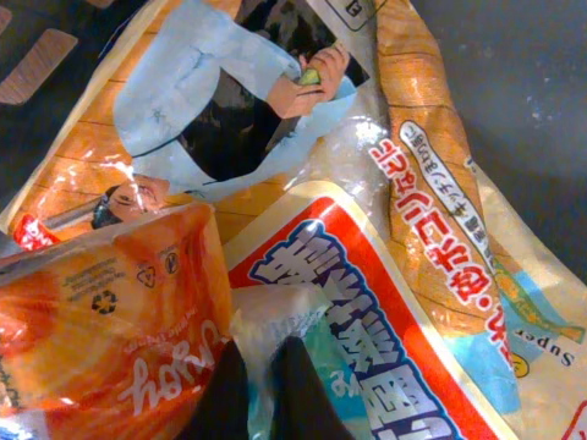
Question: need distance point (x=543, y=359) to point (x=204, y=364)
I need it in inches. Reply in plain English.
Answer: Between point (x=543, y=359) and point (x=204, y=364), the distance is 3.5 in.

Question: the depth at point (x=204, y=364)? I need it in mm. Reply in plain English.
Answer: The range from the camera to point (x=204, y=364) is 82 mm.

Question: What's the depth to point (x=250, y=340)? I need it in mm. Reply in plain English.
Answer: Point (x=250, y=340) is at a depth of 85 mm.

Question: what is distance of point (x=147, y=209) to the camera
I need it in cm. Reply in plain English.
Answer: The z-distance from the camera to point (x=147, y=209) is 10.2 cm.

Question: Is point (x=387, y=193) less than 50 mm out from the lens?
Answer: Nope

